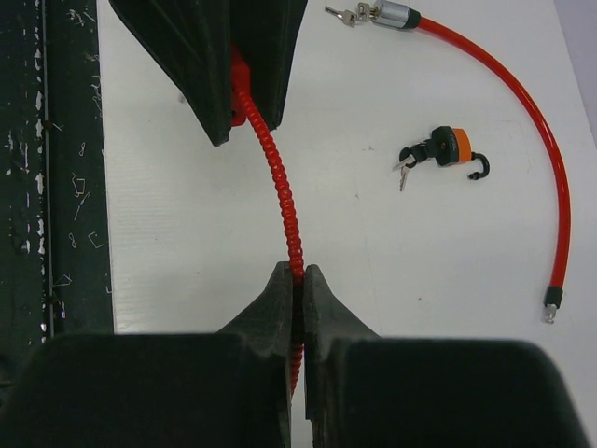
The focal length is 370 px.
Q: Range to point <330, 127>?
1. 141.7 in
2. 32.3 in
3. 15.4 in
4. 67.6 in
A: 3
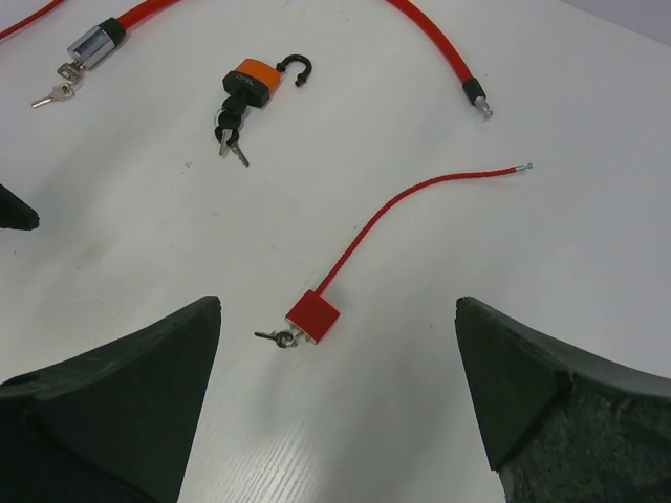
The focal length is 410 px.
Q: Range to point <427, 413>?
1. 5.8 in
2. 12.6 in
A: 2
